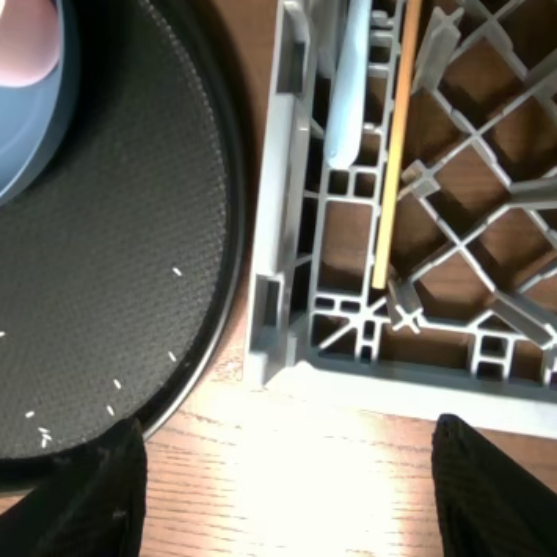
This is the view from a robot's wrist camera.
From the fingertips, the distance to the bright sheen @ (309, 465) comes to 21.9 cm.
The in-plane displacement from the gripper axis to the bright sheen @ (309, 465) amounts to 1.1 cm right and 15.6 cm down.
